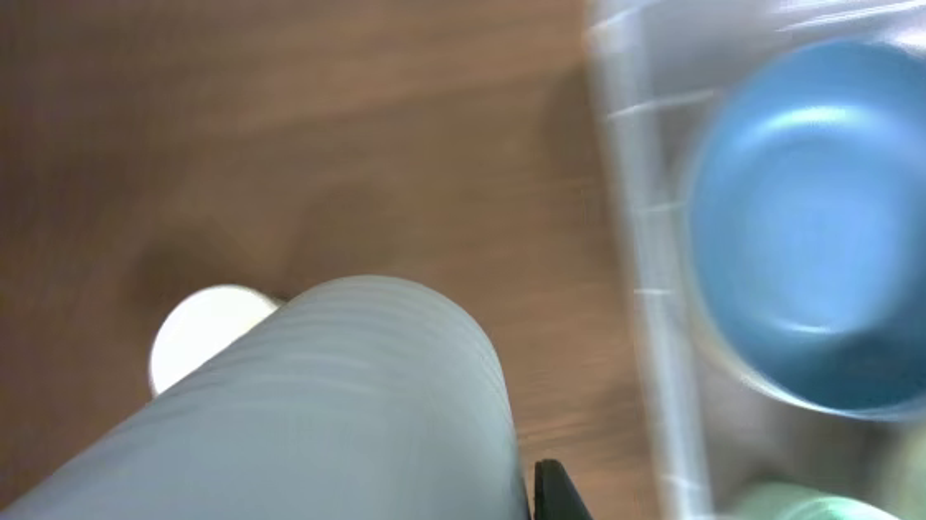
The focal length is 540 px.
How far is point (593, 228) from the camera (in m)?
0.37
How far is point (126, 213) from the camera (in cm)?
39.0
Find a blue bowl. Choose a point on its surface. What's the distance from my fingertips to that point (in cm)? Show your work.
Where the fingertips would meet: pixel (524, 488), depth: about 9.5 cm
Blue bowl: pixel (864, 208), depth: about 33.6 cm
Ahead = object depth - fingertip depth = 33.6 - 9.5 = 24.1 cm
Right of the fingertips: about 21.2 cm
Down from the fingertips: about -9.1 cm
Total distance = sqrt(ahead^2 + right^2 + down^2) = sqrt(24.1^2 + 21.2^2 + (-9.1)^2) = 33.4 cm
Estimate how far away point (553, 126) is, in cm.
37.8
